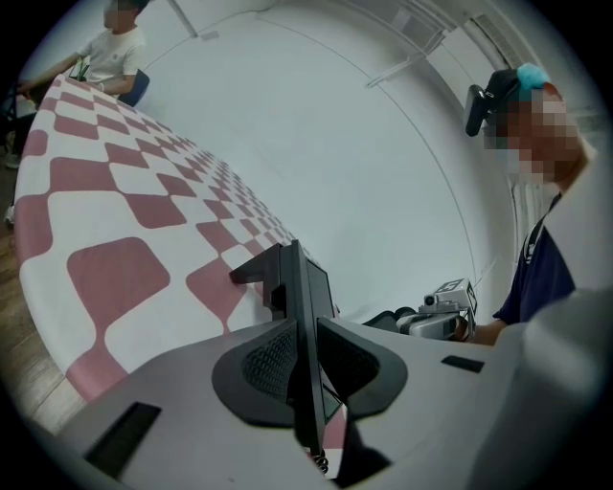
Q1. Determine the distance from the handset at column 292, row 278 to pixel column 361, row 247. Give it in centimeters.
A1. roughly 99.4 cm

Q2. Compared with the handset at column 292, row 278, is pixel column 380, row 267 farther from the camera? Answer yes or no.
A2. yes

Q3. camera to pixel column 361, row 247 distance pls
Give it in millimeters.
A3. roughly 1026 mm

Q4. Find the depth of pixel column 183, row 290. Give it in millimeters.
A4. roughly 115 mm

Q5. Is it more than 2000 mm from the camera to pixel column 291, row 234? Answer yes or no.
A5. no

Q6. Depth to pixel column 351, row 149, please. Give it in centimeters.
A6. roughly 87.2 cm

